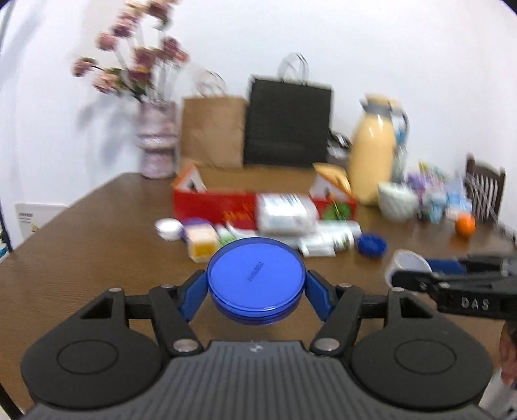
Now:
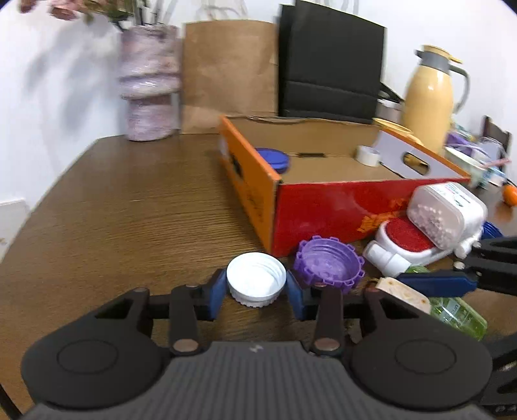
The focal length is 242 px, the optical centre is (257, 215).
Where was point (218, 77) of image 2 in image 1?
[202, 138]
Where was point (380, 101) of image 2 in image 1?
[328, 148]
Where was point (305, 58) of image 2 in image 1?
[261, 123]
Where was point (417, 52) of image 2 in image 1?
[361, 102]
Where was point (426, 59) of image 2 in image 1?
[368, 107]
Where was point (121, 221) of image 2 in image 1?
[119, 213]
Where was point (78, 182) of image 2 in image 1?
[104, 195]
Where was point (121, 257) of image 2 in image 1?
[112, 224]
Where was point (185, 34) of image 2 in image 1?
[183, 105]
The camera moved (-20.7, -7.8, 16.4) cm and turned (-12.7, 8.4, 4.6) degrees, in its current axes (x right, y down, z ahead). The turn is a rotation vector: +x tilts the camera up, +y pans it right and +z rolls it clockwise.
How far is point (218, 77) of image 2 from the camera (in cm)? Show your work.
In image 1: (202, 138)
Lens distortion: too large to triangulate
Depth: about 44.2 cm
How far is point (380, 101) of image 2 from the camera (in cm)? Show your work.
In image 1: (328, 148)
Lens distortion: too large to triangulate
Depth: about 50.4 cm
